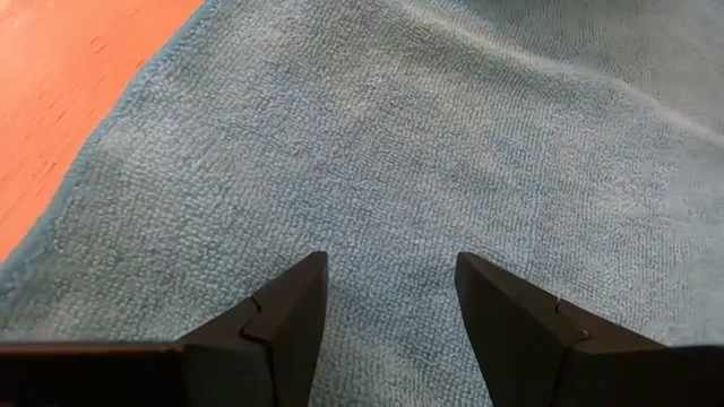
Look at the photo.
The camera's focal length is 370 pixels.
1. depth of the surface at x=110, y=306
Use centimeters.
9.3 cm, roughly.
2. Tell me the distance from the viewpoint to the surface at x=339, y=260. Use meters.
About 0.114 m.
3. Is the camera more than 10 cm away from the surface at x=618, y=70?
Yes
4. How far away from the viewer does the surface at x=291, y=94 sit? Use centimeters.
It's 12.8 cm away.
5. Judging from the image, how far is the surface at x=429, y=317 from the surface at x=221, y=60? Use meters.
Around 0.110 m.
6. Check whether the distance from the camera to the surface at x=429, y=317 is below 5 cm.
No
